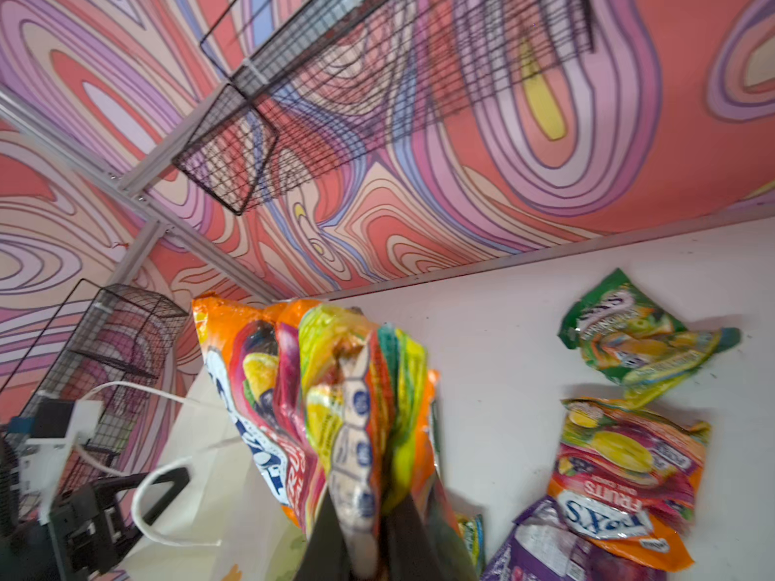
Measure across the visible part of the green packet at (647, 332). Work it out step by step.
Actual size: about 14.5 cm
Opposite edges: (598, 284), (690, 375)
Apparent size = sqrt((690 - 598)^2 + (375 - 284)^2) = 129 px
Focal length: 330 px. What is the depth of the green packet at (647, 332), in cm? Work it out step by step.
Depth = focal length * actual size / apparent size = 330 * 14.5 / 129 = 37.1 cm
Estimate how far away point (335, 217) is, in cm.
65.2
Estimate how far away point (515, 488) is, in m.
0.412
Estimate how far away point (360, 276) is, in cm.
78.9
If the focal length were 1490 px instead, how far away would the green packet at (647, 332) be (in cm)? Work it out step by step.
Depth = focal length * actual size / apparent size = 1490 * 14.5 / 129 = 167.5 cm
